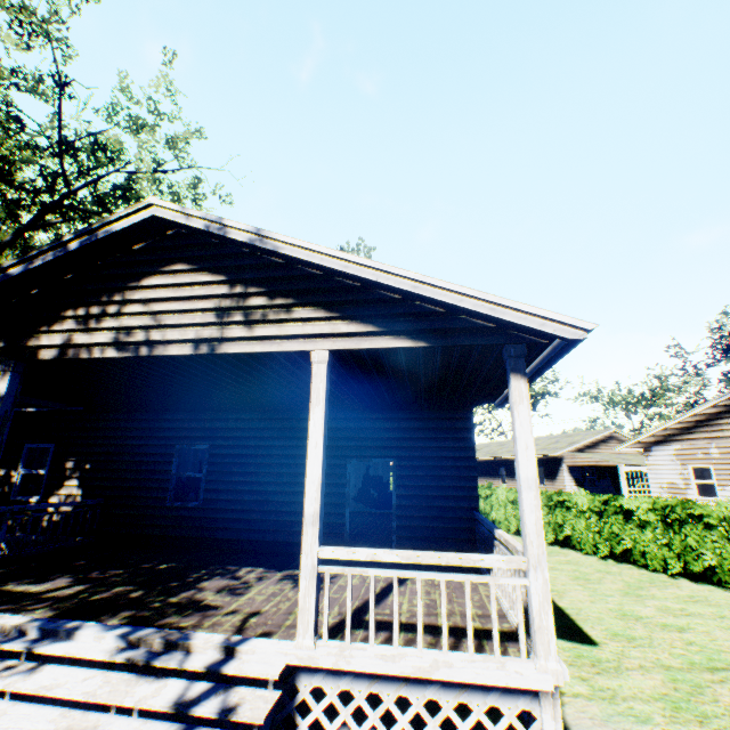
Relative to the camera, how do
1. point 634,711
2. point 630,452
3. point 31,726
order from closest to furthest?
point 31,726 → point 634,711 → point 630,452

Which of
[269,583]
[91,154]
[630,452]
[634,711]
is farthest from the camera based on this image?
[630,452]

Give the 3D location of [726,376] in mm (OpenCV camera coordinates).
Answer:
(78692, 2611, 79562)

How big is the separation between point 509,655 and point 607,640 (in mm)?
4402

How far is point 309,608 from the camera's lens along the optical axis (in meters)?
4.08

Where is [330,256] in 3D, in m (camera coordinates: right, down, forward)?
(-0.44, -1.39, 4.66)

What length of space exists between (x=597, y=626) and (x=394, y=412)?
607cm

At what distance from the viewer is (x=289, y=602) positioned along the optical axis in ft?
18.3

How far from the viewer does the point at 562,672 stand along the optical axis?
366cm

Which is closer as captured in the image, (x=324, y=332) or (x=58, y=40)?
(x=324, y=332)

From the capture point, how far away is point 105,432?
10703 millimetres

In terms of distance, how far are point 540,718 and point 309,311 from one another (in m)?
5.12

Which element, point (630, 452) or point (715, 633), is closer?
point (715, 633)

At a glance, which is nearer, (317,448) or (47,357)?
(317,448)

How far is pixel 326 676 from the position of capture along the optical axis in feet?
13.0

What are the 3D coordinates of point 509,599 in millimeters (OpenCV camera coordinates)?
(2105, 3419, 5324)

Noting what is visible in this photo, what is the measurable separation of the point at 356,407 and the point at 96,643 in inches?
245

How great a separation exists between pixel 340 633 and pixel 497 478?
34836 millimetres

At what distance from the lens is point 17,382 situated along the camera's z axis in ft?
18.7

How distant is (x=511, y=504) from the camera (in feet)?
60.3

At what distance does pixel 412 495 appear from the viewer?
8922 millimetres

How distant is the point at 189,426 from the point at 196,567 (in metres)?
4.07

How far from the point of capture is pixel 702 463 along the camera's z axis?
17.3 m
